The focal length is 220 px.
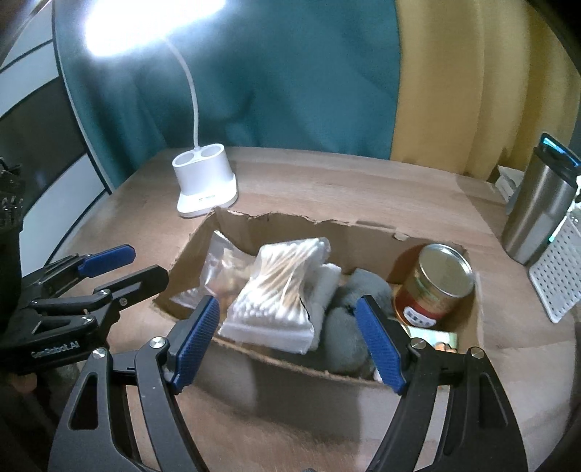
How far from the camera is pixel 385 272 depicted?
203 mm

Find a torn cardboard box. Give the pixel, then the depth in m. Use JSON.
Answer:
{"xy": [290, 366], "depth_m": 0.114}

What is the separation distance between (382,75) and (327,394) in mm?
428

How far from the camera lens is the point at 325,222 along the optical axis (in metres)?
0.19

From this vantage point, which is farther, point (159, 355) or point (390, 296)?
point (390, 296)

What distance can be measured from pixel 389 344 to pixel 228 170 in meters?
0.34

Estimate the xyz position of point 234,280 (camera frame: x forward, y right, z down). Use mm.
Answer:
(190, -48, 38)

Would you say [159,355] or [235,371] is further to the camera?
[235,371]

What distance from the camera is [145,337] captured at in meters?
0.20

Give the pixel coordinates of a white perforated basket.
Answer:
(555, 268)

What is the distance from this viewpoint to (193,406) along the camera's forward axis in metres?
0.15

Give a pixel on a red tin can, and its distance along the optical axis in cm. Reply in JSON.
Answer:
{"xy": [435, 287], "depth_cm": 13.0}

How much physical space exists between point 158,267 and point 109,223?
0.37 m

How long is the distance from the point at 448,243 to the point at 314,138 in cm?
33.7

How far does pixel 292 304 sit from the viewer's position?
0.14 meters

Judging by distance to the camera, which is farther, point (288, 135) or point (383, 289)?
point (288, 135)

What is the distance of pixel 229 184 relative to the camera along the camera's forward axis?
35.0cm

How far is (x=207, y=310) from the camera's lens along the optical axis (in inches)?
3.83

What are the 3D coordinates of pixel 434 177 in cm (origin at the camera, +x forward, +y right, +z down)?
(34.2, 27.1, -11.0)

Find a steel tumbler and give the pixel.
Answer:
(537, 214)

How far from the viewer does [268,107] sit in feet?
1.25
